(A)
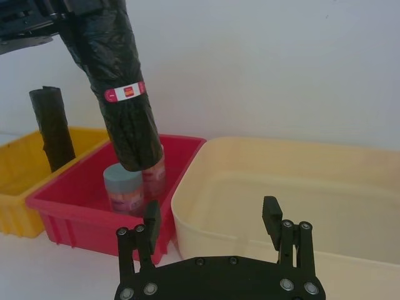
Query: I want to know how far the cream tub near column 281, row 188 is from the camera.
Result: approx. 42.2 centimeters
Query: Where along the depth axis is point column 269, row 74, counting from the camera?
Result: approx. 44.1 centimeters
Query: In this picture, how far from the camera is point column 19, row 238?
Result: approx. 32.3 centimeters
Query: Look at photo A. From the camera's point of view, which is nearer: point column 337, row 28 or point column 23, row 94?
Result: point column 337, row 28
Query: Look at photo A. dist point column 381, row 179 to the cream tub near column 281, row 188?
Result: approx. 15.9 centimeters
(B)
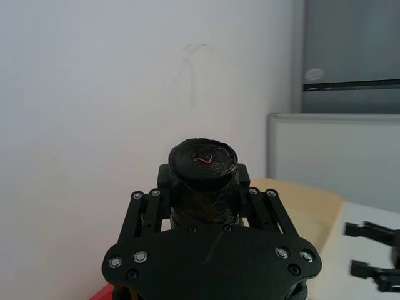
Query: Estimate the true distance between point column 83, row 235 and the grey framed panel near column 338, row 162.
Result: approx. 82.5 centimeters
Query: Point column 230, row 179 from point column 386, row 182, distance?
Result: approx. 87.7 centimeters
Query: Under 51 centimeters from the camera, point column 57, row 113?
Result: yes
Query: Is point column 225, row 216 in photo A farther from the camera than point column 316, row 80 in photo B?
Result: no
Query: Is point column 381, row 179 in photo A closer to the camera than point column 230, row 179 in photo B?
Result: no
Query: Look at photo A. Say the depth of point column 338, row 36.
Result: approx. 39.0 centimeters
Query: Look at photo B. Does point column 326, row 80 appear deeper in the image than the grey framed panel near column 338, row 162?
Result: yes
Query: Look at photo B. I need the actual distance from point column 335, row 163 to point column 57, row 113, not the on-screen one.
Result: approx. 86.1 centimeters
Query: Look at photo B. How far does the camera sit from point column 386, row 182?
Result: approx. 79.3 centimeters
